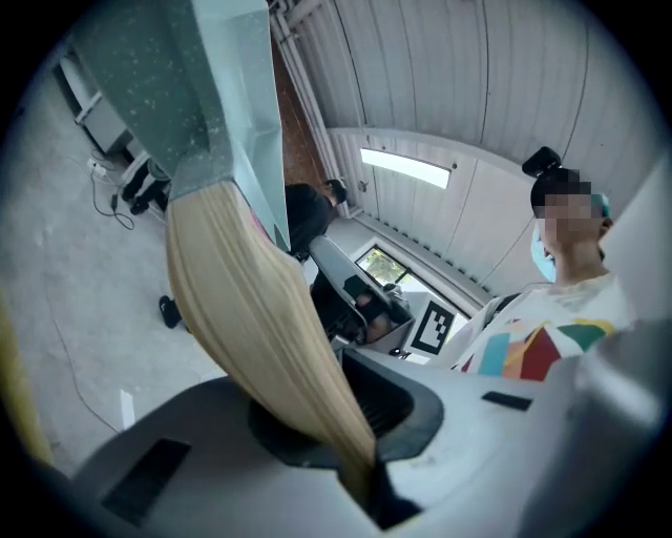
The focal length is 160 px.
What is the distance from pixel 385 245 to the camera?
3099 millimetres

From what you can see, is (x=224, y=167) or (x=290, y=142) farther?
(x=290, y=142)

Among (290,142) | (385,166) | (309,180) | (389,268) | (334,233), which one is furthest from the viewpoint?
(334,233)

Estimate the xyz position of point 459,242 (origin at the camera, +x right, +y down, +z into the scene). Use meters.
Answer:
(1.719, -0.396, 1.919)

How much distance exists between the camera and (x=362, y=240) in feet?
10.555

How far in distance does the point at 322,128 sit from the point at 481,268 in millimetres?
3131

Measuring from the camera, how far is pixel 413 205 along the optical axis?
86.44 inches

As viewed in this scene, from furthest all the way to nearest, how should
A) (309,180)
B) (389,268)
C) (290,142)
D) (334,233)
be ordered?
(334,233)
(389,268)
(309,180)
(290,142)

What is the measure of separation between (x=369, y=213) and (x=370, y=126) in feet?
6.050

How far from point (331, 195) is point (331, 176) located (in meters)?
2.011

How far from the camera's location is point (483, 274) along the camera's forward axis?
6.101 feet

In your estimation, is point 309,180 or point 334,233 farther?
point 334,233

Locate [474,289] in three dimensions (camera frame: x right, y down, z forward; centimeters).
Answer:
(215.6, 31.1, 206.0)

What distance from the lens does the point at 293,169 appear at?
241.6 centimetres

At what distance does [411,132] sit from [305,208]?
4.823 ft

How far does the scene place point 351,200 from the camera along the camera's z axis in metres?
3.521

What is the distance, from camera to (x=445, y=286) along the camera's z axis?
7.675 ft

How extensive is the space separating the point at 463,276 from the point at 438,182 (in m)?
1.715

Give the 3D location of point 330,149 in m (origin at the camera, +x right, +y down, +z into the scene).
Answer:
(-0.136, -1.945, 2.194)

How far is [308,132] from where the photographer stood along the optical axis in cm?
214.5

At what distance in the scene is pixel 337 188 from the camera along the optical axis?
1.089m

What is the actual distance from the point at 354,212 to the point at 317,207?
2.660 metres

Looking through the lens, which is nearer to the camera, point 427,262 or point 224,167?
point 224,167
